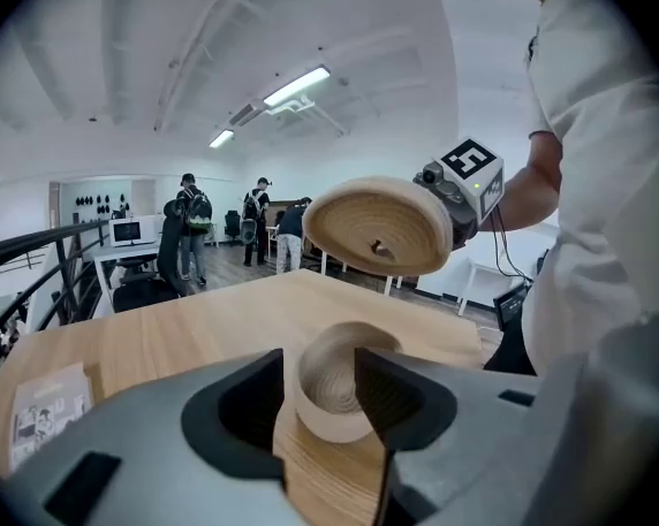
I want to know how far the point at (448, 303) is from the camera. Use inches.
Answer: 95 in
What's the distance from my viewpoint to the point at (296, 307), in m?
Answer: 0.53 m
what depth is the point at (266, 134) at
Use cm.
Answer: 363 cm
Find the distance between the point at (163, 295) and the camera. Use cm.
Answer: 95 cm
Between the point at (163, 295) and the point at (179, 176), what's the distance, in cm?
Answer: 481 cm
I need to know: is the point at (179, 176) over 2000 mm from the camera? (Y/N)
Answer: Y
